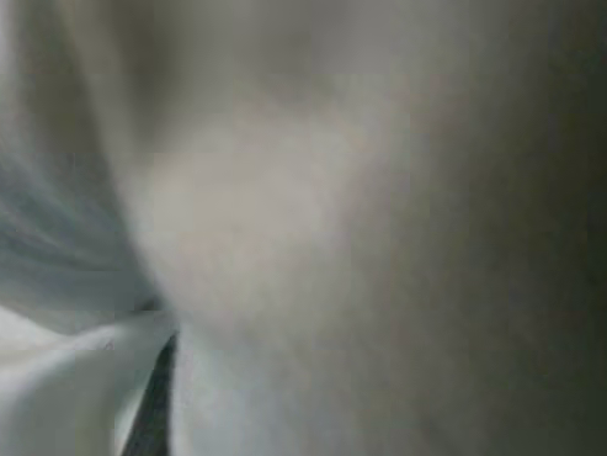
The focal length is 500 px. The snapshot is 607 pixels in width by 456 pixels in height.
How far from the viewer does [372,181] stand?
0.290ft

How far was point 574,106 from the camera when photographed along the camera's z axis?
77 millimetres

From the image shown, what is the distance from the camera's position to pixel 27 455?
0.086 meters

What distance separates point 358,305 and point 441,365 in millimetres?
16

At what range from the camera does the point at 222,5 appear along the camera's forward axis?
94mm

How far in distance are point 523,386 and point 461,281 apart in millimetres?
18

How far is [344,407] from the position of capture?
8.2 cm

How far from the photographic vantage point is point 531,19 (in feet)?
0.256

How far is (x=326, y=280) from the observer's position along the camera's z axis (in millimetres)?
87

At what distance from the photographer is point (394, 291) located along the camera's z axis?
0.085 m

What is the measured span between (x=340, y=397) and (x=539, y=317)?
0.034m

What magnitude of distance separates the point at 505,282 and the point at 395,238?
19 millimetres

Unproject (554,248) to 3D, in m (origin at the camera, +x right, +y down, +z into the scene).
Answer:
(0.040, 0.003, 0.079)

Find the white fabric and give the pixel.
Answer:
(288, 237)

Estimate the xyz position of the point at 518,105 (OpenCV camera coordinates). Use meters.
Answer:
(0.035, -0.020, 0.080)
